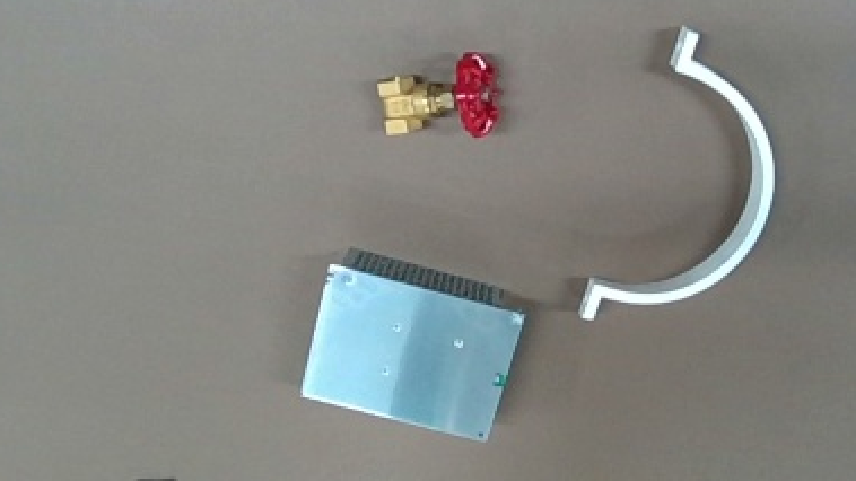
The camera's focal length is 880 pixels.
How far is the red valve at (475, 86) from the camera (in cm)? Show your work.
True size ≈ 5.0 cm
Endpoints: (473, 52), (478, 136)
Size in the image = √((478 - 473)² + (136 - 52)²) = 84 px
Distance from the camera = focal length · true size / size in the image = 880 · 5.0 / 84 = 52.4 cm
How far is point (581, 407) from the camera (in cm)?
62.6
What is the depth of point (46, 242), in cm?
60.0
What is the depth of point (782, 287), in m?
0.600
